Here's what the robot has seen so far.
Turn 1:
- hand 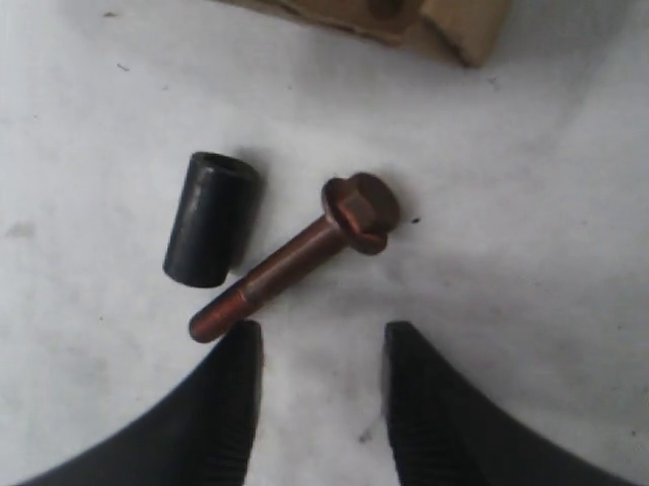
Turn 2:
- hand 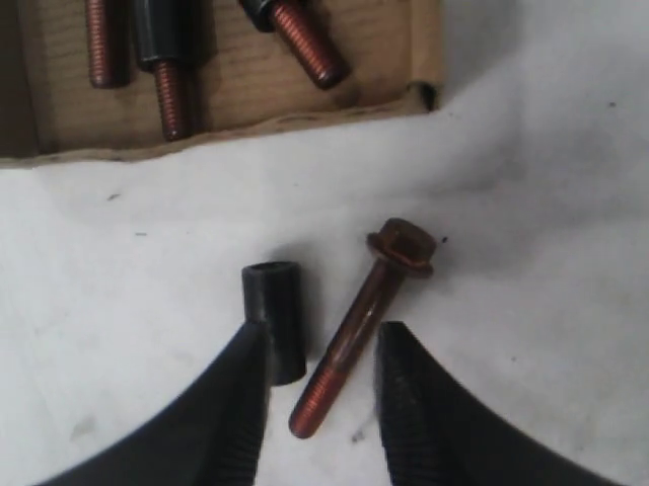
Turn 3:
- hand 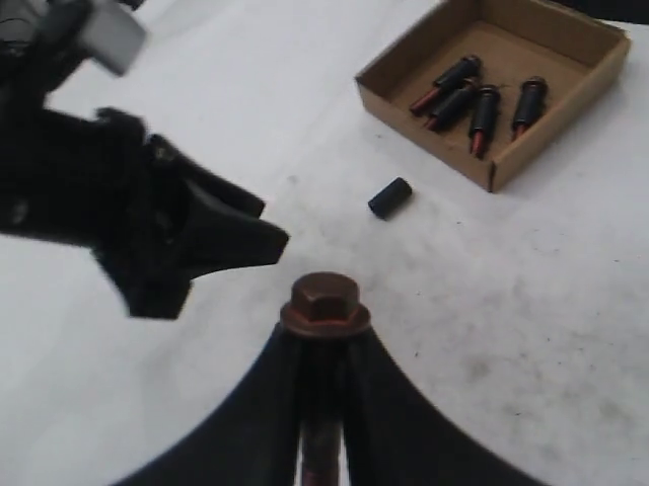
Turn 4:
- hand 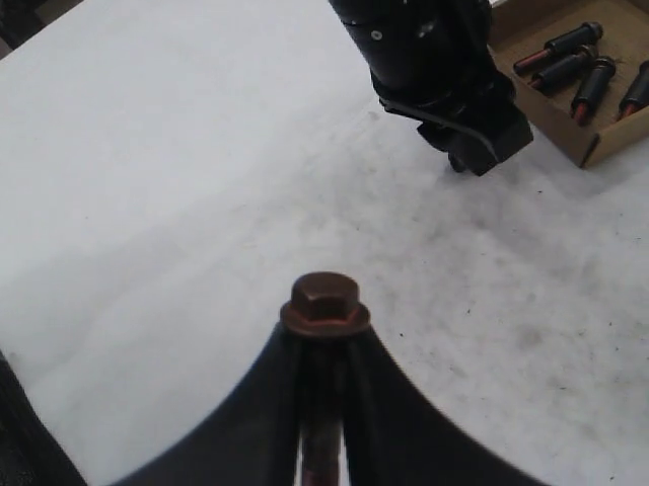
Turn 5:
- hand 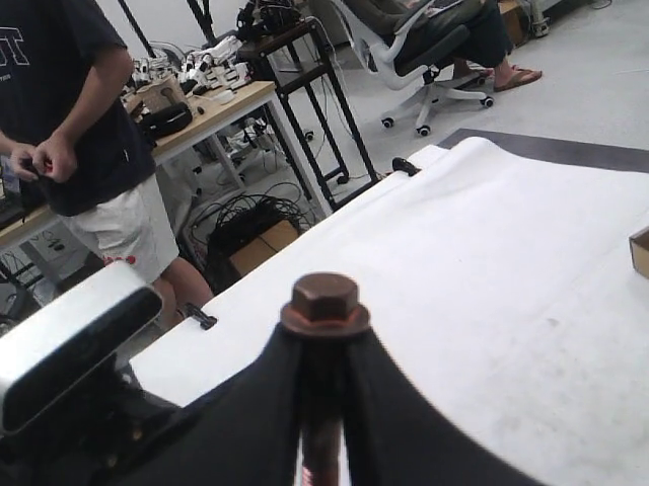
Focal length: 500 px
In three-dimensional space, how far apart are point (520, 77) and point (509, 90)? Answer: 0.10 metres
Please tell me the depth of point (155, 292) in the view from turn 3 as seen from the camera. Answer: Close to 0.22 metres.
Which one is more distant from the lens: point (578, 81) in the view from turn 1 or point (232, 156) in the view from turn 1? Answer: Point (232, 156) in the view from turn 1, it's more distant.
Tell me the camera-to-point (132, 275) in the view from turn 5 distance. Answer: Around 0.22 metres.
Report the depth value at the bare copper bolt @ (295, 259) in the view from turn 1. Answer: Maybe 0.12 metres.
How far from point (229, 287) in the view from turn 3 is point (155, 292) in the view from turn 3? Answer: Approximately 0.19 metres.
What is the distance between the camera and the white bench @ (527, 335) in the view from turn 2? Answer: Maybe 0.14 metres.
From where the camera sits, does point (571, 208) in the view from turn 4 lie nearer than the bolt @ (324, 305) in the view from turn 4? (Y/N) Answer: N.
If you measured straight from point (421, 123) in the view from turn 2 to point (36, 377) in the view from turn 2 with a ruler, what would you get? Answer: ~0.18 metres
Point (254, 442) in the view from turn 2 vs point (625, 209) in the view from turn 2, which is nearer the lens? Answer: I'd say point (254, 442) in the view from turn 2.
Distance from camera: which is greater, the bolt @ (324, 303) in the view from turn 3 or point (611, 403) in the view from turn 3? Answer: Point (611, 403) in the view from turn 3 is deeper.
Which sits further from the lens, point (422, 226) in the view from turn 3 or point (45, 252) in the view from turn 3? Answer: Point (45, 252) in the view from turn 3, it's more distant.
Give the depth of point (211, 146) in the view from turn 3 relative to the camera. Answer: It's roughly 0.49 metres from the lens.
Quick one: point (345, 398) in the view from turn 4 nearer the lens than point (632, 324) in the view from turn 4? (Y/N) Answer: Y.
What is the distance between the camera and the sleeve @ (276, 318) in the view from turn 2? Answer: The depth is 0.15 metres.
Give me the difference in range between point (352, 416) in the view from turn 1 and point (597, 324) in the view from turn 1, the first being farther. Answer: Just about 0.03 metres.
